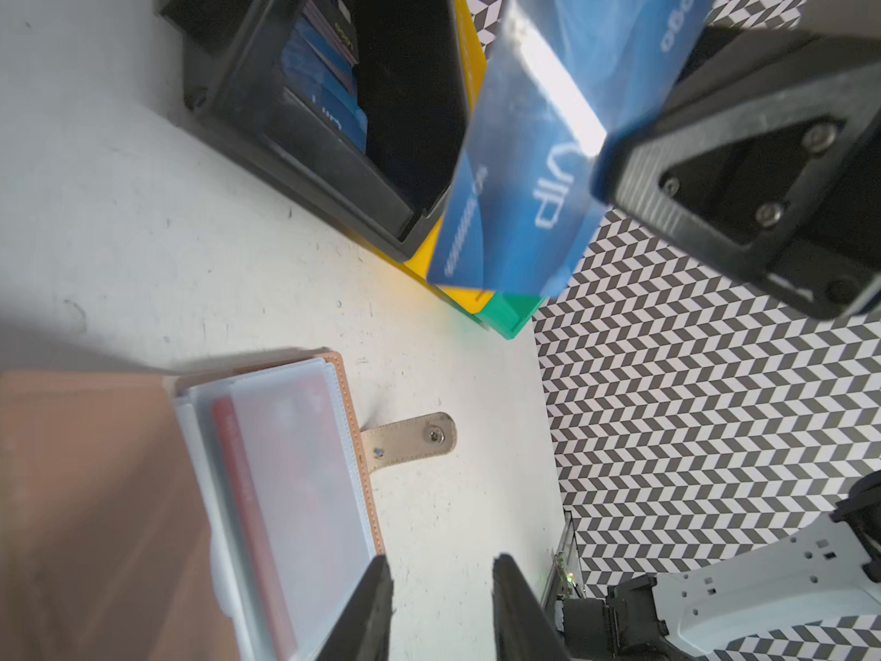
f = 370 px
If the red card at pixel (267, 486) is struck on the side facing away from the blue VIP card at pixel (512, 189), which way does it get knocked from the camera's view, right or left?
right

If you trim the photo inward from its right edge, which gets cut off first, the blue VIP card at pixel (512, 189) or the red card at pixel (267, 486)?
the blue VIP card

